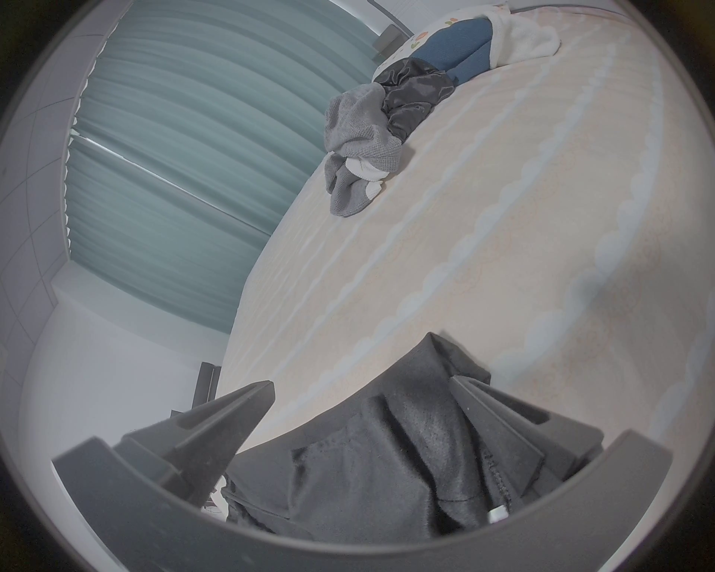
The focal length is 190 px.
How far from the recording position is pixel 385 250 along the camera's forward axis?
0.197m

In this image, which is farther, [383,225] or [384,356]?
[383,225]

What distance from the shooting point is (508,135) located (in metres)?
0.119

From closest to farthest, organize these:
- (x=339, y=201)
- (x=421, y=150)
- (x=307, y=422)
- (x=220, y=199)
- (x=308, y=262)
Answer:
(x=307, y=422) → (x=421, y=150) → (x=339, y=201) → (x=308, y=262) → (x=220, y=199)

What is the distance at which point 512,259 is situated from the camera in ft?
0.319

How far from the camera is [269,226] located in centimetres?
147.9

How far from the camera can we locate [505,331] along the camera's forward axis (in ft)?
0.288

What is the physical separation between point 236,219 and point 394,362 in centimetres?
171.9

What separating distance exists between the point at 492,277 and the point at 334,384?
0.161 m

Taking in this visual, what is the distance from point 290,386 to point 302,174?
1.440 metres

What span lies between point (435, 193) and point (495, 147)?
0.074 m

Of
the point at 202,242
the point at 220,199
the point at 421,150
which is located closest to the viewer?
the point at 421,150

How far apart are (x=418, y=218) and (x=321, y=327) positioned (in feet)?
0.542

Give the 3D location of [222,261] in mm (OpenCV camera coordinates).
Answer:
(-1275, -235, 1591)

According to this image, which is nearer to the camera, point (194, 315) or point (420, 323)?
point (420, 323)

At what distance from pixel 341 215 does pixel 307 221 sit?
0.911 feet

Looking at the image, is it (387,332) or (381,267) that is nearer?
(387,332)

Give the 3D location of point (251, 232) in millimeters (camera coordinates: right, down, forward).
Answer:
(-900, -451, 1481)

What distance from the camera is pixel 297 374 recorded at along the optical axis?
0.235m

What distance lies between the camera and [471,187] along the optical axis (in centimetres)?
13.8

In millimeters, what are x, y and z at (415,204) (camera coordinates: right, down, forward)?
(60, -85, 188)

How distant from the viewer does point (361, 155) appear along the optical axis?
23.7 cm

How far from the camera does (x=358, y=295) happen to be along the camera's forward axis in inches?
7.91
